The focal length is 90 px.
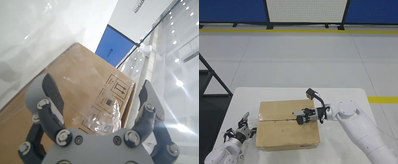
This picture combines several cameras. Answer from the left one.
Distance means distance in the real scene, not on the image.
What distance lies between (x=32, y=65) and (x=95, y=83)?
0.101 metres

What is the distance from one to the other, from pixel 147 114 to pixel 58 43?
0.510ft

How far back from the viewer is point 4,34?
68 millimetres

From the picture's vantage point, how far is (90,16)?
7.21 inches

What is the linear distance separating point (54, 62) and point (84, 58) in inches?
2.23

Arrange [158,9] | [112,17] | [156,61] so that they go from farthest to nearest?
1. [156,61]
2. [112,17]
3. [158,9]

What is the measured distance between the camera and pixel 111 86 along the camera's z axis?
7.02 inches

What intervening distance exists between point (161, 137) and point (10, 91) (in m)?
0.172

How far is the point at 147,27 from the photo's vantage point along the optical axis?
189.7 cm

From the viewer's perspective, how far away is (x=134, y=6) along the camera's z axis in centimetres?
171.1

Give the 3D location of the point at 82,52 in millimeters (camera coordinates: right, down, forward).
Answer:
(-36, -64, 190)

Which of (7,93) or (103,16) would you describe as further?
(103,16)

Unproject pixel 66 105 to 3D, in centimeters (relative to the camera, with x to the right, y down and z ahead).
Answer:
(-4.8, 3.4, 13.4)

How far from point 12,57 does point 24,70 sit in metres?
0.029

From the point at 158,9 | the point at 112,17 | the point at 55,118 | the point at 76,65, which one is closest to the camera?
the point at 55,118

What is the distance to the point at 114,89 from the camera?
0.179 metres

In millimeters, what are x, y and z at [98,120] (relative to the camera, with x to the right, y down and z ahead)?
(-1, 61, 148)

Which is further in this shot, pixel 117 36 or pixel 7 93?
pixel 117 36

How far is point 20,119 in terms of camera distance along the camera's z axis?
0.110 meters

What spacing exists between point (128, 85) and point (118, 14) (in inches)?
91.47

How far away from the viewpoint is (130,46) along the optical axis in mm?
2358

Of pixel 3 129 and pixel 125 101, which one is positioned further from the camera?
pixel 125 101

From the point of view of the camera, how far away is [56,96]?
0.328 ft
